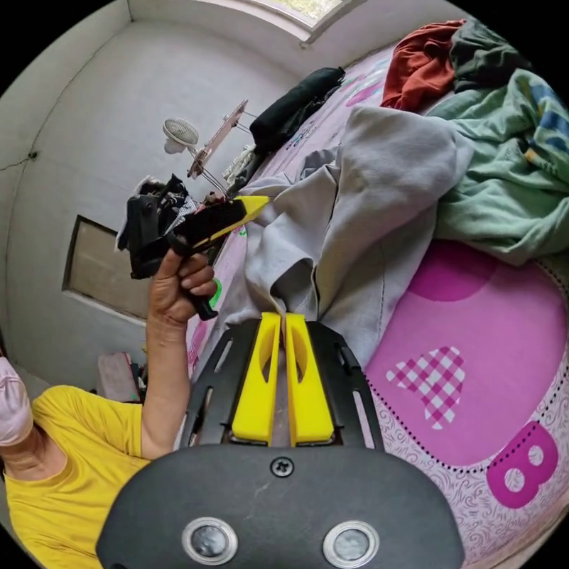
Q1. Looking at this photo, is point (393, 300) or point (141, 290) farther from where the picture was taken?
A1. point (141, 290)

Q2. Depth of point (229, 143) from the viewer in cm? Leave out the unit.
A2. 153

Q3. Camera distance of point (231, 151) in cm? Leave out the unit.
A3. 157

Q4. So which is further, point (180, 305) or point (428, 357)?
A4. point (180, 305)

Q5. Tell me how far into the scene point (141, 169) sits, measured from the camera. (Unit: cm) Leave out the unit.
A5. 139

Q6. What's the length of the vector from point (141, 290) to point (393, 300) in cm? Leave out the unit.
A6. 233

